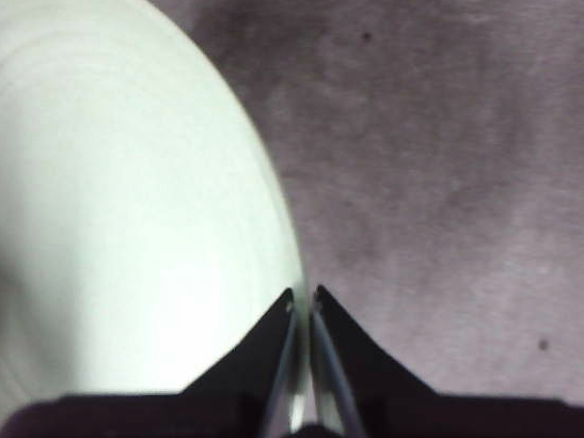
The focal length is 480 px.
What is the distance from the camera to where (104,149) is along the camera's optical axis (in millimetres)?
177

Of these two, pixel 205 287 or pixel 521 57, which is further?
pixel 521 57

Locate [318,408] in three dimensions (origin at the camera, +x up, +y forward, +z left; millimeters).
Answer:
(-43, 110, -6)

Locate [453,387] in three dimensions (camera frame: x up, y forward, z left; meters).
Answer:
(-0.082, 0.235, -0.078)

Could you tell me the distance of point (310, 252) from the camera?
26.2cm

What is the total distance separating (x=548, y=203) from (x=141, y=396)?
202 millimetres

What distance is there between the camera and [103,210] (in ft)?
0.60

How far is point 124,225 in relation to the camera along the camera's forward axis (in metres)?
0.18

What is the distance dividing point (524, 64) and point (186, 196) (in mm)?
157

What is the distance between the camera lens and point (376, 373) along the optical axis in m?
0.09

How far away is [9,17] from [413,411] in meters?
0.18

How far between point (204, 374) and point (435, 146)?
176 mm

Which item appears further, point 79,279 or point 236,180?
point 79,279

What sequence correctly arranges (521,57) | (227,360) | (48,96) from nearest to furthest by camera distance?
1. (227,360)
2. (48,96)
3. (521,57)

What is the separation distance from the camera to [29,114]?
183 millimetres

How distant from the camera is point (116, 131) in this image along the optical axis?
0.568ft

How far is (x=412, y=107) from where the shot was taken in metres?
0.23

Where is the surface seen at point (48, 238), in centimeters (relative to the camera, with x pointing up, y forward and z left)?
(-0.8, 19.3, 9.6)

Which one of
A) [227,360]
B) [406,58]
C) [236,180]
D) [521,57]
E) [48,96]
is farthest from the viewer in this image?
[406,58]

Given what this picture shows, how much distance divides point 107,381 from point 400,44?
0.20 meters

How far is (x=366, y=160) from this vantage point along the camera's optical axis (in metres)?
0.24

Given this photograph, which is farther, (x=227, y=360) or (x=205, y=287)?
(x=205, y=287)

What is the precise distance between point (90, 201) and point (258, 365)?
0.12 meters
